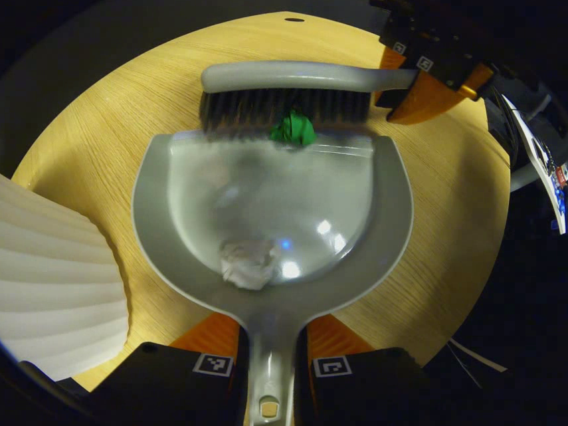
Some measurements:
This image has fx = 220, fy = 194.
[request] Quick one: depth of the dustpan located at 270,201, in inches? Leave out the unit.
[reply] 6.0
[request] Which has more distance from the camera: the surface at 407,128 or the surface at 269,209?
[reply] surface at 407,128
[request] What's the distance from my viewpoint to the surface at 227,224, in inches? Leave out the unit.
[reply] 5.9
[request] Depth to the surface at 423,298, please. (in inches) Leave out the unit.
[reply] 6.4
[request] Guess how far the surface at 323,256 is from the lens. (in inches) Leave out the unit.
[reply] 5.9
